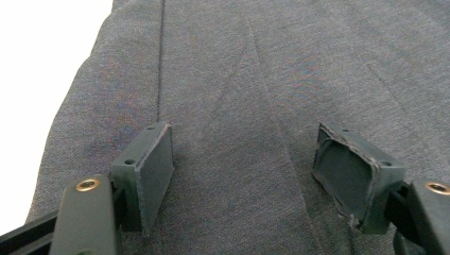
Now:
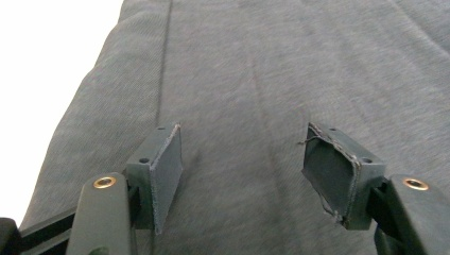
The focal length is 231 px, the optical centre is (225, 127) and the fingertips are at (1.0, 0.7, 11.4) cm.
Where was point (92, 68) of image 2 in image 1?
[90, 54]
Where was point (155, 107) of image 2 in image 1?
[155, 92]
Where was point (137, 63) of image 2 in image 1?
[134, 48]
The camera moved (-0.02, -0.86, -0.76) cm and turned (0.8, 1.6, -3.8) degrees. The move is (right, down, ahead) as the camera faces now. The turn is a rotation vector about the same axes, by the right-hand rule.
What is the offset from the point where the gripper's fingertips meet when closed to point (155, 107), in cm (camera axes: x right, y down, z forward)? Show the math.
Match in image 1: (155, 92)
Lens distortion: small
Corrected for the turn = (155, 92) rotated by (-0.8, -1.6, 3.8) degrees = (150, 90)
Shift in y = 90 − 107 = -17 px
Pixels from centre = 90 − 127 = -37 px
Depth = (focal length × move down − pixels from centre × move ahead) / shift = (231 × (-0.86) − (-37) × (-0.76)) / (-17) = (-198.66 − 28.12) / (-17) = -226.78 / (-17) = 13.3 cm
Right of the camera = (x − centre x) × depth / focal length = (155 − 225) × 13.3 / 231 = -4.0 cm
Down from the camera = (y − centre y) × depth / focal length = (107 − 127) × 13.3 / 231 = -1.2 cm
Offset = (right, down, depth) − fingertips = (-4.0, -1.2, 13.3) − (1.0, 0.7, 11.4) = (-5.0, -1.9, 1.9) cm
Would closing now pinch that exact spot? no
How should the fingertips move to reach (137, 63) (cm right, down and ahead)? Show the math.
Match in image 1: (134, 48)
Lens distortion: small
Corrected for the turn = (134, 48) rotated by (-0.8, -1.6, 3.8) degrees = (132, 45)
Shift in y = 45 − 63 = -18 px
Pixels from centre = 45 − 127 = -82 px
Depth = (focal length × move down − pixels from centre × move ahead) / shift = (231 × (-0.86) − (-82) × (-0.76)) / (-18) = (-198.66 − 62.32) / (-18) = -260.98 / (-18) = 14.5 cm
Right of the camera = (x − centre x) × depth / focal length = (137 − 225) × 14.5 / 231 = -5.5 cm
Down from the camera = (y − centre y) × depth / focal length = (63 − 127) × 14.5 / 231 = -4.0 cm
Offset = (right, down, depth) − fingertips = (-5.5, -4.0, 14.5) − (1.0, 0.7, 11.4) = (-6.5, -4.7, 3.1) cm
Would closing now pinch that exact spot? no
